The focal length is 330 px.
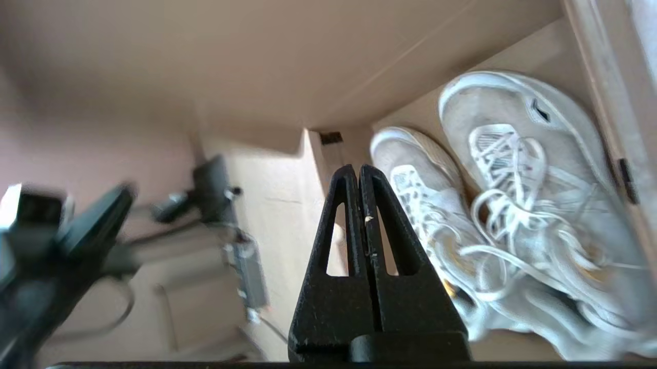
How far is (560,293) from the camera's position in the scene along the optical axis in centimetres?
28.8

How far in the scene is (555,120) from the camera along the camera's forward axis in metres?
0.249

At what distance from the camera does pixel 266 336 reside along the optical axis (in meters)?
1.026

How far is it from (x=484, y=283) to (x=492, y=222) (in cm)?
6.9

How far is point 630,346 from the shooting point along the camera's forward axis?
253 millimetres

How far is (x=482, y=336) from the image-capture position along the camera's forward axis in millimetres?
372

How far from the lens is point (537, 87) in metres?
0.255

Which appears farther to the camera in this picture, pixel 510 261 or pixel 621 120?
pixel 510 261

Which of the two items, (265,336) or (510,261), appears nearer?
(510,261)

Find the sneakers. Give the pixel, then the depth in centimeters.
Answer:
(513,205), 29.8 centimeters

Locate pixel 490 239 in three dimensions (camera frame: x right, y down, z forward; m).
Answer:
(0.159, 0.053, 0.327)

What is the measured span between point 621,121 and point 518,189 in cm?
9.6

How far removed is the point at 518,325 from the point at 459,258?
85 mm

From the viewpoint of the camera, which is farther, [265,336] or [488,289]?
[265,336]

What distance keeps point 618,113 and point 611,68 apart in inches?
1.12

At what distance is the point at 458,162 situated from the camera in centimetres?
33.1

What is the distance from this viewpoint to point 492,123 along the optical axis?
0.283 m

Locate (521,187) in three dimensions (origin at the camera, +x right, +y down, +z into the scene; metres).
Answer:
(0.168, 0.001, 0.289)
